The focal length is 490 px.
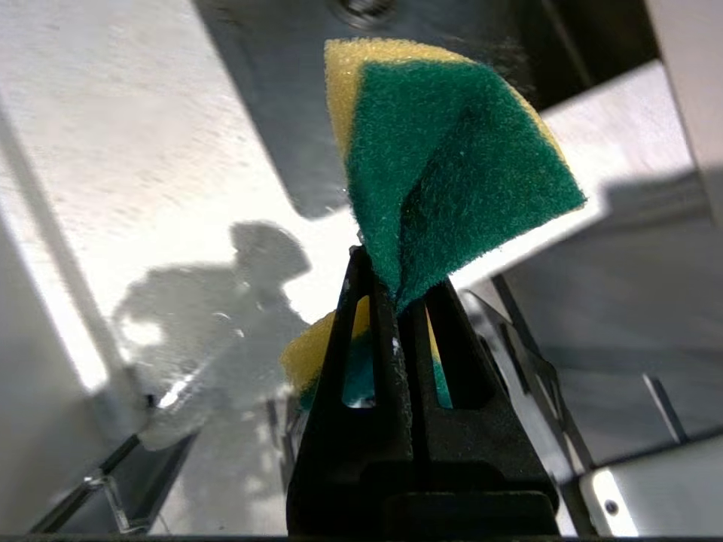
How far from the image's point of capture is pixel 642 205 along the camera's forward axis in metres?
0.46

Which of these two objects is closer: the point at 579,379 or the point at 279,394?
the point at 279,394

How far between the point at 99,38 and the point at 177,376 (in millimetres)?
259

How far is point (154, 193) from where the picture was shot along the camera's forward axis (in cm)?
36.0

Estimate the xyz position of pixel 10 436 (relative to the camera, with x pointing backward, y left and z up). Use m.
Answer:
(-0.207, 0.154, -0.072)

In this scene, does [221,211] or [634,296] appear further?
[634,296]

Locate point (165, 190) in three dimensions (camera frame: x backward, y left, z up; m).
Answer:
(-0.363, 0.147, 0.061)

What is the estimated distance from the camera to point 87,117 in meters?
0.35

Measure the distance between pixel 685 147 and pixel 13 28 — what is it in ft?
1.90

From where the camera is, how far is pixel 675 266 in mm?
757

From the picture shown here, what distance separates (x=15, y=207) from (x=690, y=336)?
0.88m

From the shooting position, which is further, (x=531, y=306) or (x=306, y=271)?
(x=531, y=306)

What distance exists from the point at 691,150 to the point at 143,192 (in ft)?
1.62

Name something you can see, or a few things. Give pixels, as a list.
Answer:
- folded green-and-yellow sponge (446, 165)

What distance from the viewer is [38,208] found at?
0.32 metres

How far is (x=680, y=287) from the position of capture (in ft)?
2.50

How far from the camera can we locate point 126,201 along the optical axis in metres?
0.35

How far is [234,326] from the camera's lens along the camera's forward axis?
0.36 m
